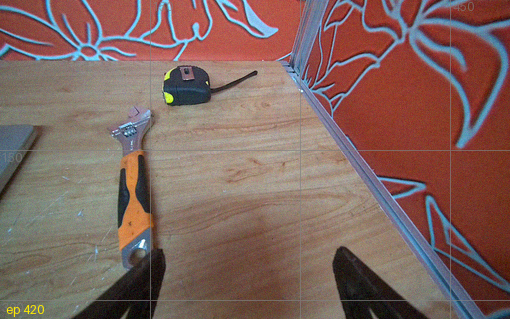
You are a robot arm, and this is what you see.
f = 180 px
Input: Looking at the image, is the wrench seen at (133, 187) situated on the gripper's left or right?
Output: left
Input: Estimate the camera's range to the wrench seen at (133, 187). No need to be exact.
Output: 7 in
